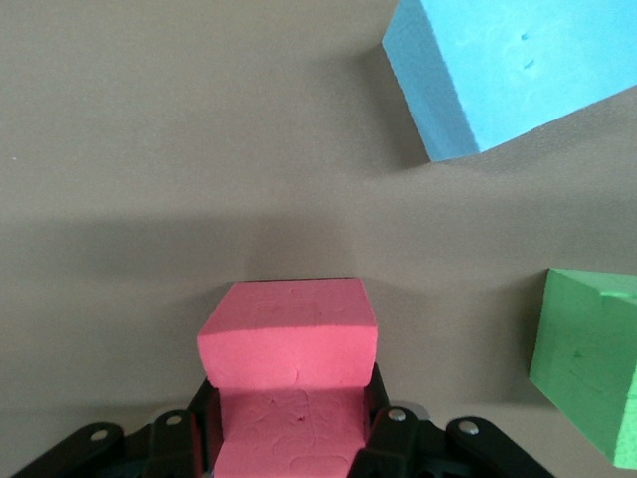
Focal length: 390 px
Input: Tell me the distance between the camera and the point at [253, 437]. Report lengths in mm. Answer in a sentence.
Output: The distance from the camera to the point at [253, 437] is 132mm.
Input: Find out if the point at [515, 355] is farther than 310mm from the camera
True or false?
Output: false
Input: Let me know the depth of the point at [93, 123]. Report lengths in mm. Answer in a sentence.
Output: The camera sees the point at [93, 123] at a depth of 182mm.
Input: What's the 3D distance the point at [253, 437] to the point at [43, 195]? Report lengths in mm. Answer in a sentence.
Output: In the real scene, the point at [253, 437] and the point at [43, 195] are separated by 155mm, point to point.
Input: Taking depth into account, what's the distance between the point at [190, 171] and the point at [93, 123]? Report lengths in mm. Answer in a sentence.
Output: The 3D distance between the point at [190, 171] and the point at [93, 123] comes to 51mm.
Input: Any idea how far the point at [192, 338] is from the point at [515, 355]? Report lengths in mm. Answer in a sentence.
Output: The point at [192, 338] and the point at [515, 355] are 166mm apart.
